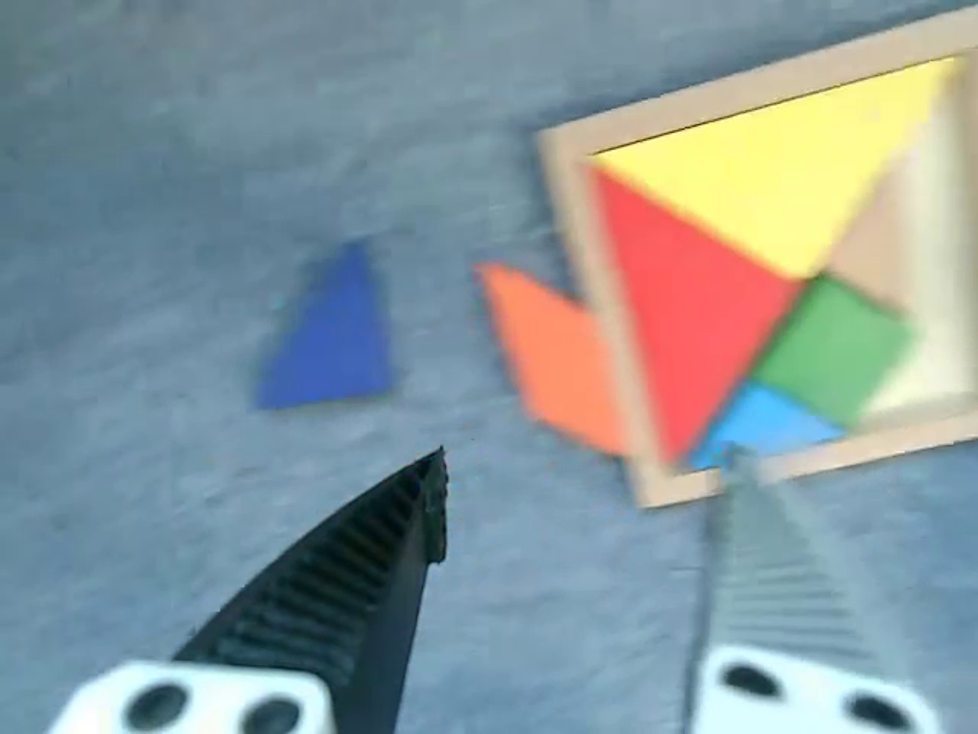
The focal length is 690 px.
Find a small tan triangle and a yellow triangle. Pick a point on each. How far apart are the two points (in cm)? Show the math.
Small tan triangle: at (867, 259), depth ~ 19.5 cm
Yellow triangle: at (775, 176), depth ~ 18.3 cm
Difference across the image ~ 3.7 cm
Depth difference = 19.5 - 18.3 = 1.2 cm
Distance = sqrt(difference across the image**2 + depth difference**2) = sqrt(3.7**2 + 1.2**2) = 3.9 cm
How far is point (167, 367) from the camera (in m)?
0.217
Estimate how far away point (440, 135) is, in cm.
19.0
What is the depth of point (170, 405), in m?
0.221
